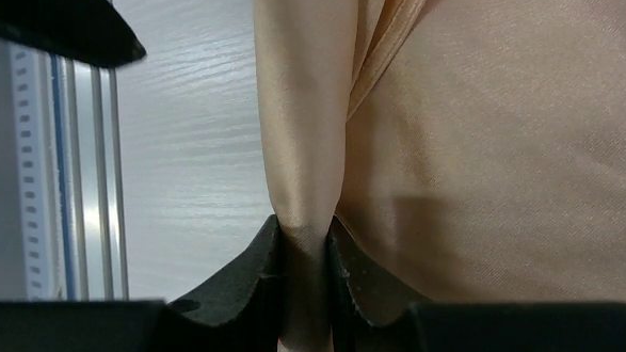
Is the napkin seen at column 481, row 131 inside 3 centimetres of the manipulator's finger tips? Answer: No
